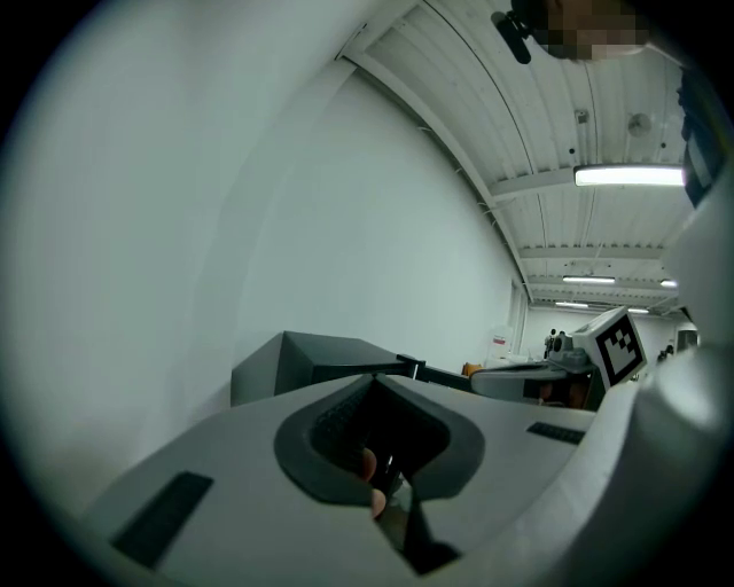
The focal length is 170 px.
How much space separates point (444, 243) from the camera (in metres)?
1.32

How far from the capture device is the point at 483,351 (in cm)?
209.6

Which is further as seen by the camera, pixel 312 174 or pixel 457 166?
pixel 457 166

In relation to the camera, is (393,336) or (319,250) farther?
(393,336)

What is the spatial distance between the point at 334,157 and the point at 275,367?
0.99 metres

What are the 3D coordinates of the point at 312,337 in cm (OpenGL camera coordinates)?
(-22.2, -17.7, -63.9)

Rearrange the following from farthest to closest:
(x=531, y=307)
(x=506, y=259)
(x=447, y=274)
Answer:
(x=531, y=307) > (x=506, y=259) > (x=447, y=274)

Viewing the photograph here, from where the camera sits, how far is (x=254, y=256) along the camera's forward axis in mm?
553

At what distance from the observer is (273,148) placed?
505mm

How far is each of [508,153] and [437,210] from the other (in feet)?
3.72

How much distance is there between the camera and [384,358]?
0.57 m

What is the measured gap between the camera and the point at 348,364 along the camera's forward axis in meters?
0.42

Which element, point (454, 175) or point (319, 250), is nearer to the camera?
point (319, 250)

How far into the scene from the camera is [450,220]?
4.511 ft

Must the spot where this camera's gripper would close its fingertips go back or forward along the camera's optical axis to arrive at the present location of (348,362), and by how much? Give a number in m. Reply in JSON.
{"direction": "forward", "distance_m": 0.320}

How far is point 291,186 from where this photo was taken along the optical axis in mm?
613

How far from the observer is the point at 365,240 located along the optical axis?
0.85 meters

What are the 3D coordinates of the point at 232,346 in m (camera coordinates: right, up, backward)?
(-0.452, -0.181, -0.468)

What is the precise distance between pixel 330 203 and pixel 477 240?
1.78 meters

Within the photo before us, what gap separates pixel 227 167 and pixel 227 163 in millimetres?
14

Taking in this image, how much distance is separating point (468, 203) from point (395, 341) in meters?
1.70

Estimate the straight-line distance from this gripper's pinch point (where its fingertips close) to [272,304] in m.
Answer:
0.62

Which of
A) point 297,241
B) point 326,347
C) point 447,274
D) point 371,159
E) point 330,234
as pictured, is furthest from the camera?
point 447,274

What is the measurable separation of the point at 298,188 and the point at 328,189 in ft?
0.46

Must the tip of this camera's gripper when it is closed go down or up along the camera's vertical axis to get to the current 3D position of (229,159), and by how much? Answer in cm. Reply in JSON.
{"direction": "up", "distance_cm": 44.6}

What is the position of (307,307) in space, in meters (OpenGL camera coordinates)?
(-0.258, -0.066, -0.695)

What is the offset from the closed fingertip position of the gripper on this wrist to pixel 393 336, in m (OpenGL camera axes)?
(0.135, -0.214, -0.902)
